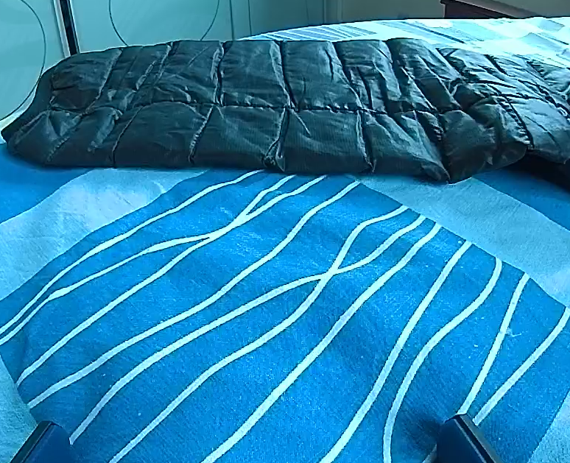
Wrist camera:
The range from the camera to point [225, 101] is 0.211 meters.
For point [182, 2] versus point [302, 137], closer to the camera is point [302, 137].
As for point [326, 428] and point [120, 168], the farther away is point [120, 168].
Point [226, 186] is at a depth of 0.177 meters.
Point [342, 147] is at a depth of 0.183 meters.
